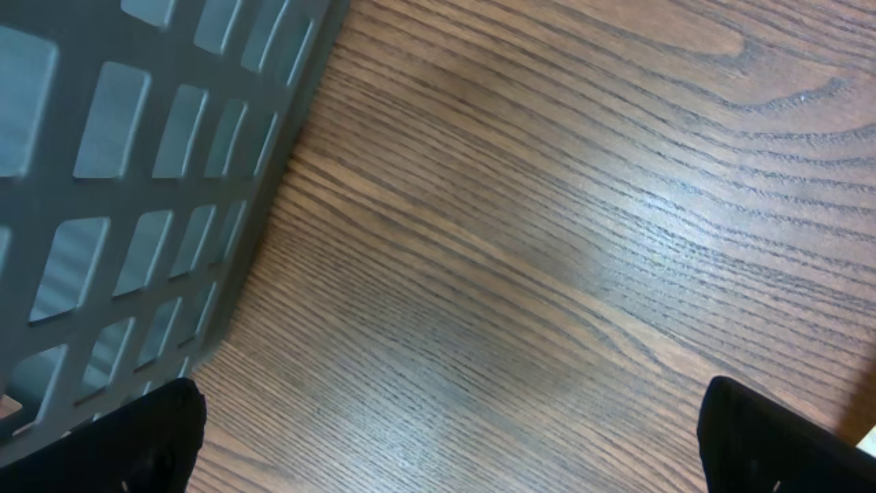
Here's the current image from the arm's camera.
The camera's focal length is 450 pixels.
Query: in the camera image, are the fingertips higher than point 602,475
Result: yes
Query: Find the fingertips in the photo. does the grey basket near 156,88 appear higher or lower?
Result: higher
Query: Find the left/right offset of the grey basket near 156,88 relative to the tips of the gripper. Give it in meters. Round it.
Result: 0.07 meters left
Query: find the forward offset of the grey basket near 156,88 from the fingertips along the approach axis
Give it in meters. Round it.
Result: 0.04 meters
